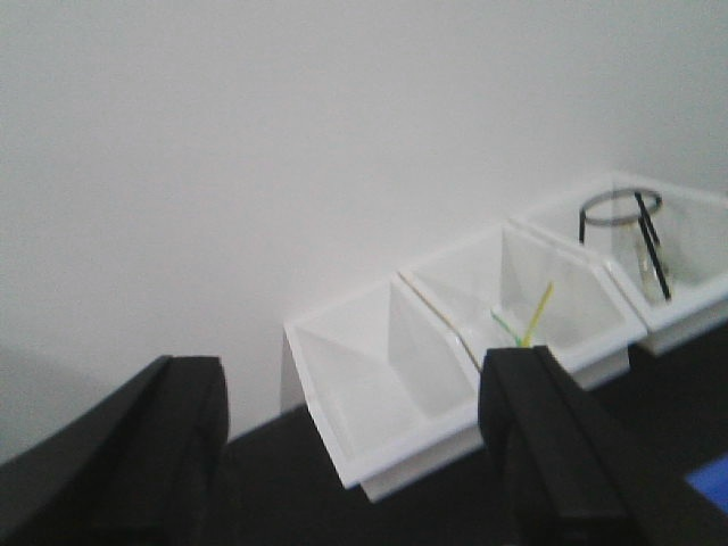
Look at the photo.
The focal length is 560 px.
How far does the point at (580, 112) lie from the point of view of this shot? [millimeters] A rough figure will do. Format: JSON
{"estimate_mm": 703}
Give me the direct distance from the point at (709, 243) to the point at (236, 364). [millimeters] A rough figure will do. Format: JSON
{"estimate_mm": 551}
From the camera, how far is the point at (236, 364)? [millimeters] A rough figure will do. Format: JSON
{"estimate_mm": 687}
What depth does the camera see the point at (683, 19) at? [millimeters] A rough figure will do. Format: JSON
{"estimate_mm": 701}
